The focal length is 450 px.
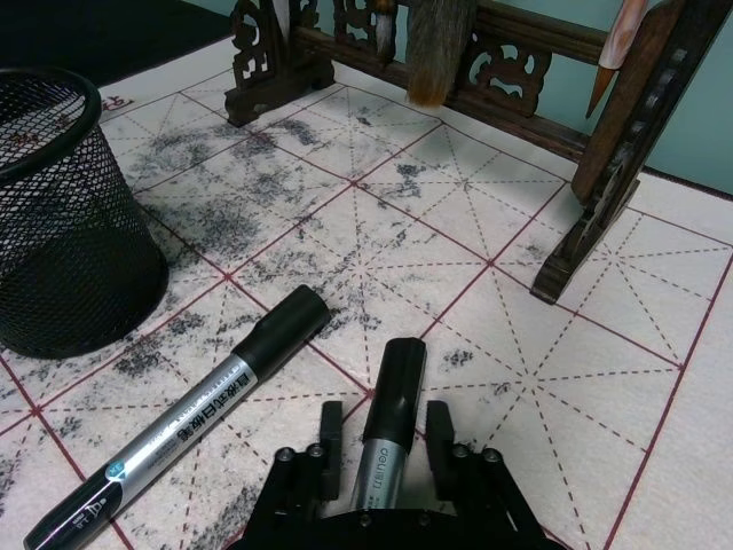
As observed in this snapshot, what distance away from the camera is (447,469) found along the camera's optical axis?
0.446 ft

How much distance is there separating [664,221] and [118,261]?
0.297m

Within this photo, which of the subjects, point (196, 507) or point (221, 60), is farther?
point (221, 60)

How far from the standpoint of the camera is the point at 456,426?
0.185 meters

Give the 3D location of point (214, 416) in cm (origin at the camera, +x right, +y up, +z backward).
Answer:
(-6.0, -5.7, -18.0)

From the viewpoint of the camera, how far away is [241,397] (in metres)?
0.193

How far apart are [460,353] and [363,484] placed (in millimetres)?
76

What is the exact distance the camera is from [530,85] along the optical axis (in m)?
0.224

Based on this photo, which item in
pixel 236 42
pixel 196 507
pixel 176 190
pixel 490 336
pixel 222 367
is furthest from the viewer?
pixel 236 42

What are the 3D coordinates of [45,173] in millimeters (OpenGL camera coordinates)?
(-109, 35, -152)

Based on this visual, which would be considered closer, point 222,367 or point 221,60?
point 222,367

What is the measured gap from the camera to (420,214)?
27.0 centimetres

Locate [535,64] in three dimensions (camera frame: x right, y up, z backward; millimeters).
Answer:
(83, 102, -216)

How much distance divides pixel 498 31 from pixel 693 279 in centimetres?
16.3

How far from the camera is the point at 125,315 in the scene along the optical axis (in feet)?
0.690

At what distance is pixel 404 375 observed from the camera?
0.594 feet

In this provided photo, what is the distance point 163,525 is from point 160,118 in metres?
0.293

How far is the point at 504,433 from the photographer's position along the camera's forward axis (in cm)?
18.3

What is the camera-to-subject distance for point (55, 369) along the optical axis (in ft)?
0.662

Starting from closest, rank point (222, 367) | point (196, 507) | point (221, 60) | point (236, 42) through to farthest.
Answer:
point (196, 507), point (222, 367), point (236, 42), point (221, 60)

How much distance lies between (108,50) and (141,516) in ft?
1.434

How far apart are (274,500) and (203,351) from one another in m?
0.106

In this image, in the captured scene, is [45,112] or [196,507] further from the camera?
[45,112]
